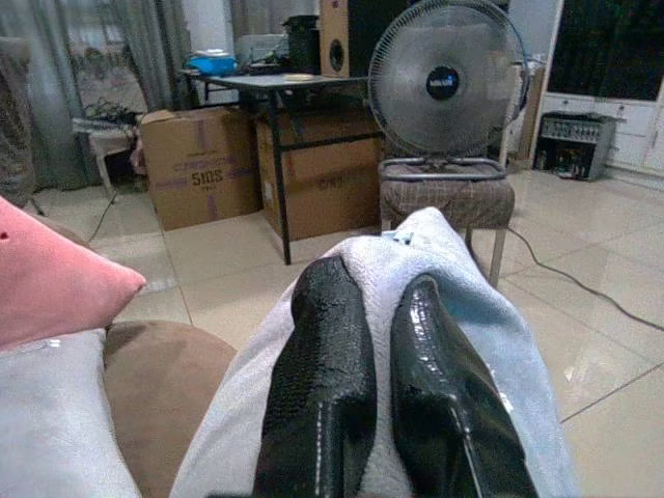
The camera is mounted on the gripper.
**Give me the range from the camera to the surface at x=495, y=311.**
Maybe 113 millimetres.

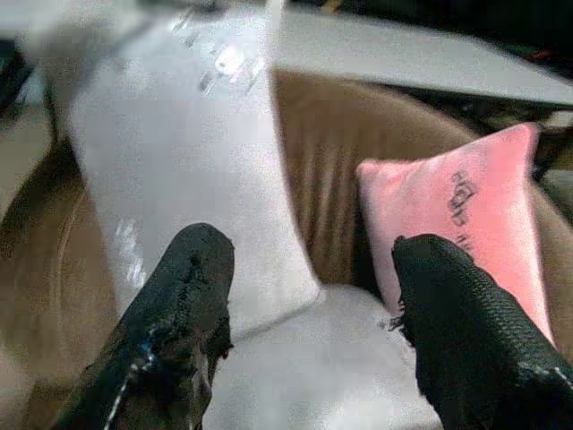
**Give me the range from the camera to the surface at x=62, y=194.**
Maybe 450 millimetres.

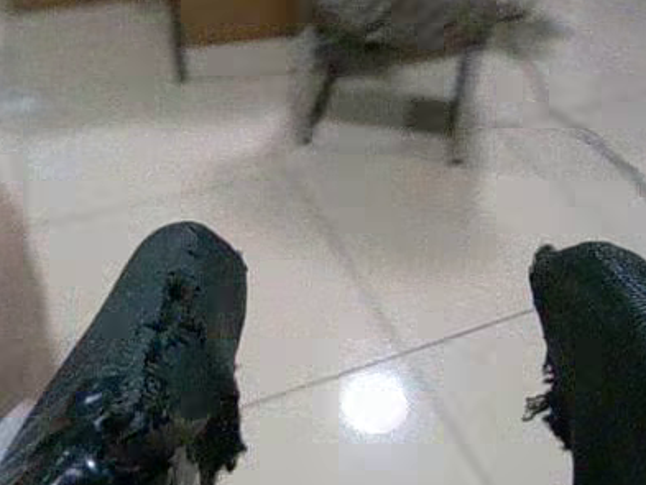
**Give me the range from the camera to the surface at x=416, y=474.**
Maybe 949 millimetres.

